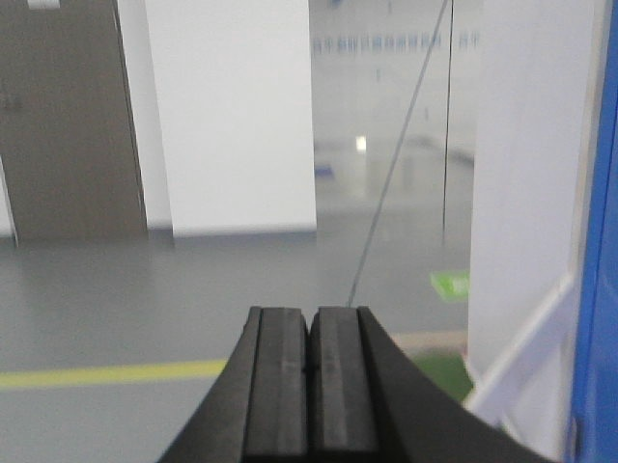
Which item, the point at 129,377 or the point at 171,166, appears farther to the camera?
the point at 171,166

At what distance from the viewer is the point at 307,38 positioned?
113.22 inches

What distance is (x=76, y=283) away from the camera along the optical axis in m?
2.683

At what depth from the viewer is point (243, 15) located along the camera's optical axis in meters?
2.846

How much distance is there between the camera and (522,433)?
1286 millimetres

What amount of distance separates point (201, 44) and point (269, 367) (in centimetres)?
303.7

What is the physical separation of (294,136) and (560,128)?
2.077 meters

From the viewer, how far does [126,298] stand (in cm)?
245.8

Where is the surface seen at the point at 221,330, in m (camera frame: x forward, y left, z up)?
(2.087, 0.383, -0.509)

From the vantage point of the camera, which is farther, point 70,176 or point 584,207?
point 70,176

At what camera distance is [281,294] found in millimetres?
2412

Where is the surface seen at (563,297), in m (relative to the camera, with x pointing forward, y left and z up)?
(1.036, -0.550, -0.180)

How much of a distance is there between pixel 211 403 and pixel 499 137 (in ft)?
4.602

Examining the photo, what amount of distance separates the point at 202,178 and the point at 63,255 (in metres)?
1.054

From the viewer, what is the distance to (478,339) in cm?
159.7

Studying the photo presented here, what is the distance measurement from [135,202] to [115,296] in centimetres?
100.1

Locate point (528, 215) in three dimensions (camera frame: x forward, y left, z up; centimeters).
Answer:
(121.0, -55.6, -0.2)

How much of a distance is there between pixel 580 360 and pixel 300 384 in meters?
1.156

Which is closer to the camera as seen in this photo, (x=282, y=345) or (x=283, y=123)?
(x=282, y=345)

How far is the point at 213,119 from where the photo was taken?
2967mm

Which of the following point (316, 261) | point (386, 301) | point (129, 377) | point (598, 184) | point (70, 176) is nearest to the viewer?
point (598, 184)

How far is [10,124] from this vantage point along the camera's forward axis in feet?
10.344

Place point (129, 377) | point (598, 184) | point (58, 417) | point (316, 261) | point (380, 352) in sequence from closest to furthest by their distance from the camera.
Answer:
point (380, 352)
point (598, 184)
point (58, 417)
point (129, 377)
point (316, 261)
